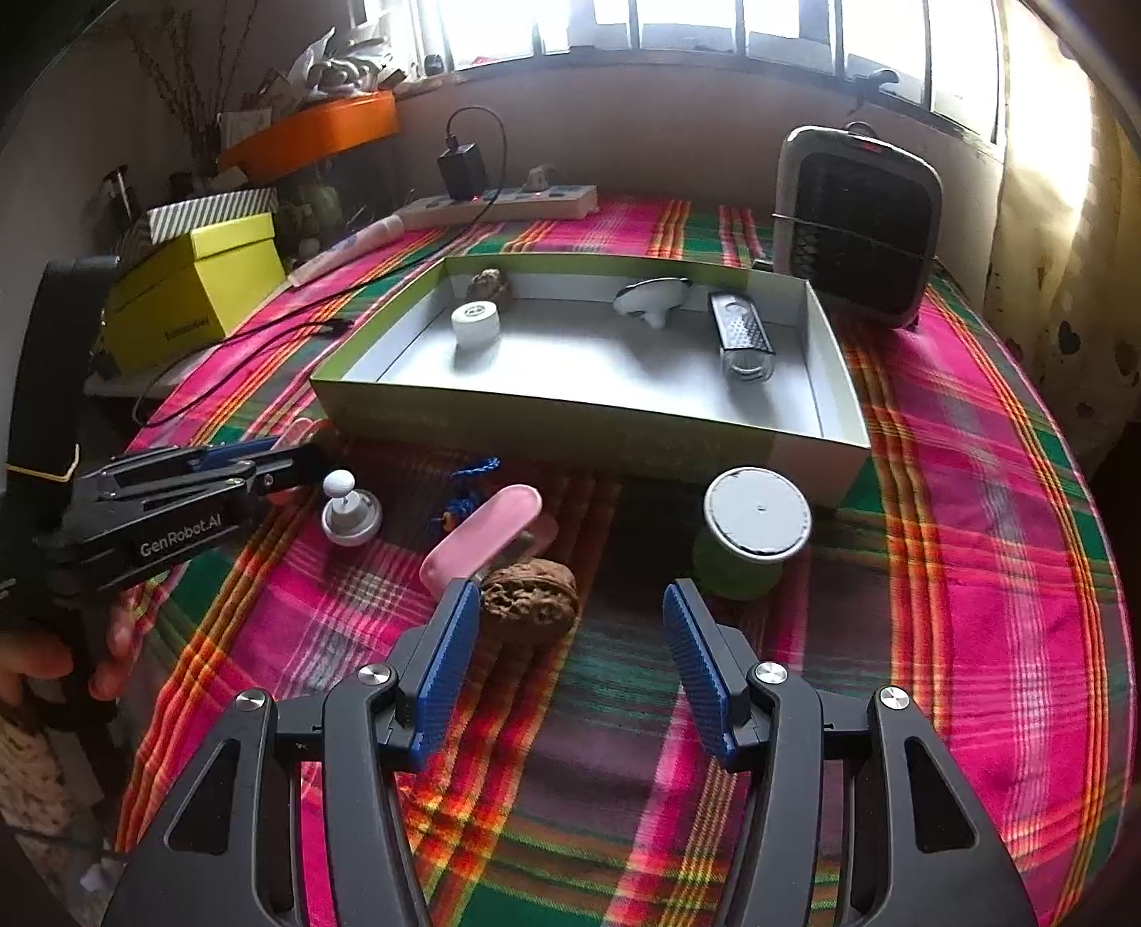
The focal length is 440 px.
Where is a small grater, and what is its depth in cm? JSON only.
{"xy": [742, 335], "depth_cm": 19.5}
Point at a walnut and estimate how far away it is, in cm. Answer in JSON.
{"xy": [527, 599], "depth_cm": 11.9}
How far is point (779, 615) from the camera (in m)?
0.13
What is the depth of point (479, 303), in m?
0.24
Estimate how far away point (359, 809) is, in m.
0.04
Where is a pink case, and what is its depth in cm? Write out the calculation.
Location: (484, 535)
Opposite edges: (419, 577), (541, 508)
Size in pixels = sqrt((541 - 419)**2 + (577 - 508)**2) = 140 px
Physical size ~ 4.6 cm
Depth = focal length * physical size / size in pixels = 440 * 4.6 / 140 = 14.5 cm
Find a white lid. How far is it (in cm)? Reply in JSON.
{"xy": [756, 520], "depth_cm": 11.9}
